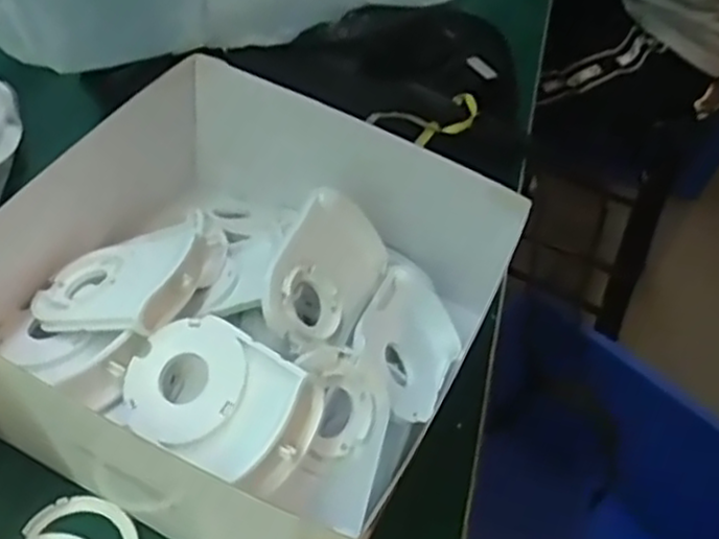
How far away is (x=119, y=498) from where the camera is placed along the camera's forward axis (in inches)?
13.51

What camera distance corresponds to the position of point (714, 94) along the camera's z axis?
121.3 centimetres

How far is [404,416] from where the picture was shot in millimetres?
354

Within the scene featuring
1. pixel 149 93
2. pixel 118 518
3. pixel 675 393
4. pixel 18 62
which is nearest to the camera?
pixel 118 518

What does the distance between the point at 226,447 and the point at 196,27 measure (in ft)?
0.89

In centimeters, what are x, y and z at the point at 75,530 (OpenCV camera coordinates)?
(-12.4, 11.4, 33.7)

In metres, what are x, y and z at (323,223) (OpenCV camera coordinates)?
(-0.018, -0.023, 0.378)

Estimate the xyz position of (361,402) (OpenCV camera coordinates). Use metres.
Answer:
(0.001, 0.056, 0.331)

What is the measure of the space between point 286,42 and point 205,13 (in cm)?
8.4

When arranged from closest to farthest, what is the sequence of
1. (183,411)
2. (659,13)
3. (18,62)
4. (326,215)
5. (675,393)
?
1. (183,411)
2. (326,215)
3. (18,62)
4. (659,13)
5. (675,393)

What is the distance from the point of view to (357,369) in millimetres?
328

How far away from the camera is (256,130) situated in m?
0.43

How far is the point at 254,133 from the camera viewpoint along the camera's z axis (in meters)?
0.43

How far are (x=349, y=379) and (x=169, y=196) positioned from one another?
20.6cm

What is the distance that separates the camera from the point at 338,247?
38.1cm

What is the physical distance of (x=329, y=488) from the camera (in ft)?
1.05

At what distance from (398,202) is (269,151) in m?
0.08

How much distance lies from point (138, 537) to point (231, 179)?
0.22 metres

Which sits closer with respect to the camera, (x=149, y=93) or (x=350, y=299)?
(x=350, y=299)

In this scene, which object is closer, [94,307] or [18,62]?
[94,307]

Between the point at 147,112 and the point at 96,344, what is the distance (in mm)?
155

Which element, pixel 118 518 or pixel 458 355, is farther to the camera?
pixel 458 355

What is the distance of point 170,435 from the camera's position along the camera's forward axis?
30.6cm
